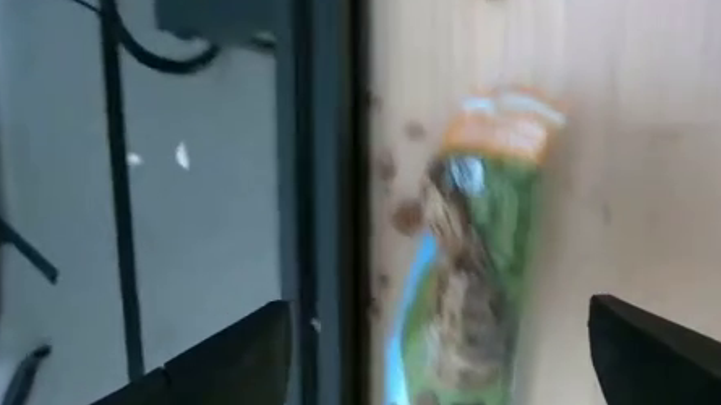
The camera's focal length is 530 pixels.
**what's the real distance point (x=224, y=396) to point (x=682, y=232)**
I'd say 4.1 inches.

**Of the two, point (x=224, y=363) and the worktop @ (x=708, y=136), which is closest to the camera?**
Going with point (x=224, y=363).

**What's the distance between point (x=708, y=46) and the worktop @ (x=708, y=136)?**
Close to 0.8 inches.

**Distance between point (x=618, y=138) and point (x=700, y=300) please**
The distance is about 1.6 inches.

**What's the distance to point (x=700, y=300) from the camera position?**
Point (x=700, y=300) sits about 4.5 inches away.

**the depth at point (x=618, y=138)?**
Its depth is about 4.7 inches.

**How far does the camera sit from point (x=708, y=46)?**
4.2 inches from the camera.

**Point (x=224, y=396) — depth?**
2.9 inches or so.

